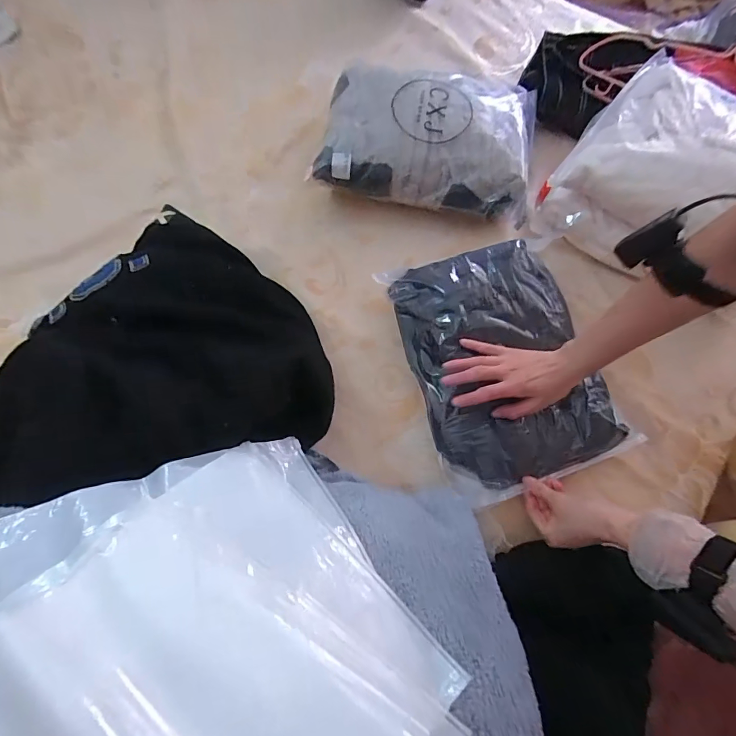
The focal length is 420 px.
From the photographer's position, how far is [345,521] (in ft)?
1.45

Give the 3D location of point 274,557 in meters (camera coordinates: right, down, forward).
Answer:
(-0.088, 0.177, 0.394)

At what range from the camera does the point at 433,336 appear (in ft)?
1.99

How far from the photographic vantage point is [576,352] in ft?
1.78

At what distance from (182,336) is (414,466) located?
360 mm

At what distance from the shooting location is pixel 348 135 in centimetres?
68.3

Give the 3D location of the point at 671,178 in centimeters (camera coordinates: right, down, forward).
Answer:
(43.8, -27.3, 61.0)

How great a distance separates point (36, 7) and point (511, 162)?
106.7 centimetres

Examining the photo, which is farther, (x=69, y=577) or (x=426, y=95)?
(x=426, y=95)

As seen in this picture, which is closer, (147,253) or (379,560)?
(379,560)

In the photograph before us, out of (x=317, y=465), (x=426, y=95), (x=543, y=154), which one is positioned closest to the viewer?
(x=317, y=465)

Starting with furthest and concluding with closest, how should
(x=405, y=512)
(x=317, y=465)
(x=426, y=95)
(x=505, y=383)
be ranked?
(x=426, y=95)
(x=317, y=465)
(x=505, y=383)
(x=405, y=512)

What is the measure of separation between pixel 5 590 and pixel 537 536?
1.922 feet

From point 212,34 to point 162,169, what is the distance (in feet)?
2.05

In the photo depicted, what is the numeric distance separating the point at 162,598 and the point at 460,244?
0.64 m

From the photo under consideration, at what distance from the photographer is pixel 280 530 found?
0.42 m

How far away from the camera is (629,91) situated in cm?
66.4

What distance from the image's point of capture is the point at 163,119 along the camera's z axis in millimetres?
722

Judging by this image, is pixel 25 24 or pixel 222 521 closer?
pixel 222 521

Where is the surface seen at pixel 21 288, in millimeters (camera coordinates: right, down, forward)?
(-561, -128, 685)

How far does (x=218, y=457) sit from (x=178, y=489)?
51 millimetres

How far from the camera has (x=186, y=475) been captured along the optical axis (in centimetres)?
44.4

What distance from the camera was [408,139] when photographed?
0.68 meters
